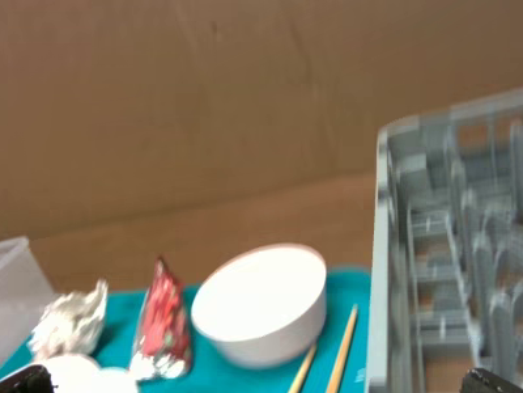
Query: Which side edge of the image, right or left, would the red wrapper reach if pushed sideways along the longest route out?
Result: Right.
Query: Which direction, right or left, would the red wrapper travel in this view if relocated farther from the gripper on the same side?
Result: Left.
